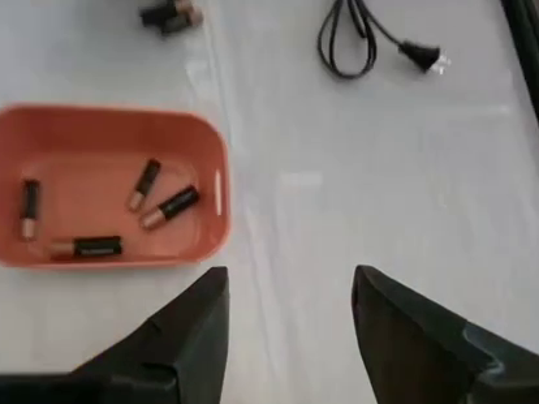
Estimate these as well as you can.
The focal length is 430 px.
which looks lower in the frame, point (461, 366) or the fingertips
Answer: In the frame, point (461, 366) appears lower than the fingertips.
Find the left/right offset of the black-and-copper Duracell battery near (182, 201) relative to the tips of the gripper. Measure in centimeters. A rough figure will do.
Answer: Probably 7 centimeters to the left.
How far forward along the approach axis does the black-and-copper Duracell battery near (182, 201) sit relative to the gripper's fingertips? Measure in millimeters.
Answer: Something like 207 millimeters.
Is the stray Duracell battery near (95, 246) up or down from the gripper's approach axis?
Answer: It's down.
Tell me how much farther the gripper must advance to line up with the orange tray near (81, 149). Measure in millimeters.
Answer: Close to 213 millimeters.
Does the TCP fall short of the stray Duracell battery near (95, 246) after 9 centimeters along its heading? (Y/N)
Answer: Y
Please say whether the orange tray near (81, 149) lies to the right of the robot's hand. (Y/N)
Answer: N
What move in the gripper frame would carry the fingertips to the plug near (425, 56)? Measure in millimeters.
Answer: Move the gripper 151 millimeters to the right, 60 millimeters up and 344 millimeters forward.
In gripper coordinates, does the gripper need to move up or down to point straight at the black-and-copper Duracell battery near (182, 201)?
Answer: Move the gripper down.
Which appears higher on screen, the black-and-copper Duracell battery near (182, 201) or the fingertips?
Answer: In the picture, the black-and-copper Duracell battery near (182, 201) appears higher than the fingertips.
